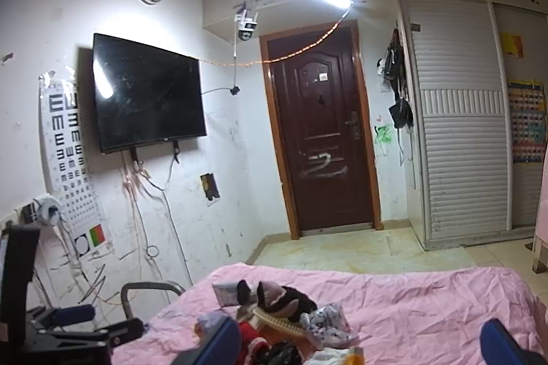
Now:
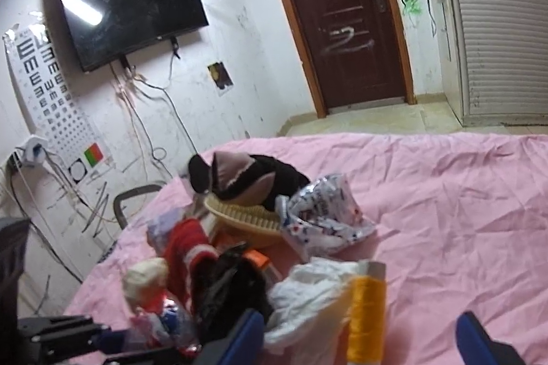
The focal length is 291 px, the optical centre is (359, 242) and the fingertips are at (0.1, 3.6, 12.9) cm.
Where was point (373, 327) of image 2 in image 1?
out of view
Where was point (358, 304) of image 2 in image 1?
out of view
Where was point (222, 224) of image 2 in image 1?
[263, 325]
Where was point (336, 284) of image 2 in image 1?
[339, 359]
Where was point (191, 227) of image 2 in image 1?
[246, 326]
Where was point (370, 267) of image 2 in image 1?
[355, 349]
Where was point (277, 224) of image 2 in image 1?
[301, 329]
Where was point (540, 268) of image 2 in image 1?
[453, 350]
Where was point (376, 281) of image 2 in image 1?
[359, 355]
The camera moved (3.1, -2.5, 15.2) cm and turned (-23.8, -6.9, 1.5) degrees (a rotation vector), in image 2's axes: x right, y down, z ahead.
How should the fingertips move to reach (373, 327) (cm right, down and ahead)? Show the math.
Match in image 1: out of view, so can't triangulate
Depth by eye ≈ 13.3 cm
Right of the camera = (x − centre x) × depth ÷ focal length = (373 − 359) × 13.3 ÷ 291 = 0.6 cm
Down from the camera = (y − centre y) × depth ÷ focal length = (327 − 242) × 13.3 ÷ 291 = 3.9 cm
Offset = (right, down, depth) − fingertips = (0.6, 3.9, 13.3) − (0.1, 3.6, 12.9) = (0.5, 0.3, 0.4) cm
Between the fingers? yes
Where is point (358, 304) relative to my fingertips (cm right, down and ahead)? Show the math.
Match in image 1: out of view, so can't triangulate
Depth by eye ≈ 13.6 cm
Right of the camera = (x − centre x) × depth ÷ focal length = (358 − 359) × 13.6 ÷ 291 = 0.0 cm
Down from the camera = (y − centre y) × depth ÷ focal length = (304 − 242) × 13.6 ÷ 291 = 2.9 cm
Offset = (right, down, depth) − fingertips = (0.0, 2.9, 13.6) − (0.1, 3.6, 12.9) = (-0.1, -0.7, 0.7) cm
Between the fingers? maybe
